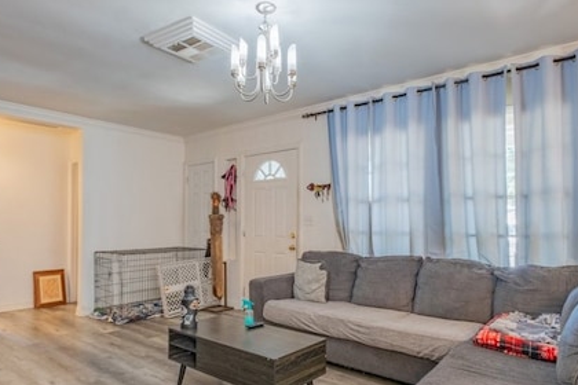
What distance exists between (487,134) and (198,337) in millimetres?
2750

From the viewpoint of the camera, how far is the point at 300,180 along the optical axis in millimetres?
4624

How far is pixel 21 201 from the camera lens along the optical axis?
5.27 m

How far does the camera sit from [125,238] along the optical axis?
5.47 m

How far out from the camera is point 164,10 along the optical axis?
2548 millimetres

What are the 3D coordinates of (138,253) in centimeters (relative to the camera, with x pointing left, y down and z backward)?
(202, 83, -528)

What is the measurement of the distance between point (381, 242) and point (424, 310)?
2.78ft

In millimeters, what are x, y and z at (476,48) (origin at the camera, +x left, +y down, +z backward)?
(-1431, -1084, -3125)

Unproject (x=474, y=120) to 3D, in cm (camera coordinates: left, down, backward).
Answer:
(-154, -59, -337)

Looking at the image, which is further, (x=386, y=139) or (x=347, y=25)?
(x=386, y=139)

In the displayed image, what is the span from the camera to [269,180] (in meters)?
5.01

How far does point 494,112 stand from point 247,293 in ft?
11.5

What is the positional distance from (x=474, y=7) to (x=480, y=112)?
1.04 meters

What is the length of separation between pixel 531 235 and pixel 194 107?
11.8 feet

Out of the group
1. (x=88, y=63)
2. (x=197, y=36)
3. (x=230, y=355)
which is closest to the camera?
(x=230, y=355)

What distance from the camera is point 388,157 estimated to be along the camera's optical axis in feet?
12.6

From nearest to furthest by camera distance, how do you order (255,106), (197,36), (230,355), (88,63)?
(230,355)
(197,36)
(88,63)
(255,106)

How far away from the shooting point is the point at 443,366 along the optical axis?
2.00 meters

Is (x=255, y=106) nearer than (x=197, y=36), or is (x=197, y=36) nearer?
(x=197, y=36)

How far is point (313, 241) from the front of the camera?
446 cm

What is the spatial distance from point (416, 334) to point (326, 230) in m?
1.85

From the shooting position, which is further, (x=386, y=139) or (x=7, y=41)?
(x=386, y=139)

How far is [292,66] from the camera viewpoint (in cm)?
233
